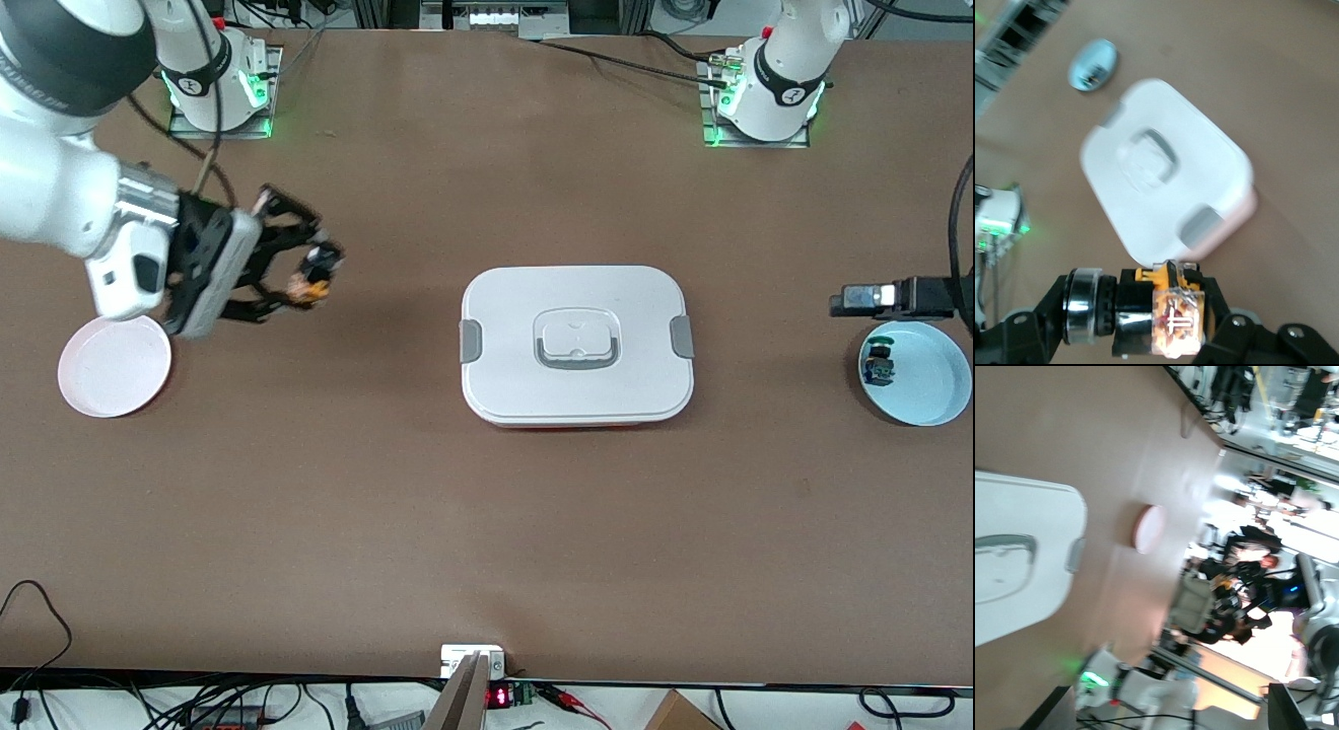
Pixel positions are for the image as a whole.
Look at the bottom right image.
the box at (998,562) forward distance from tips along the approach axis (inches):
10.5
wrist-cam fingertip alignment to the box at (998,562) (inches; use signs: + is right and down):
(-9.8, -1.7)
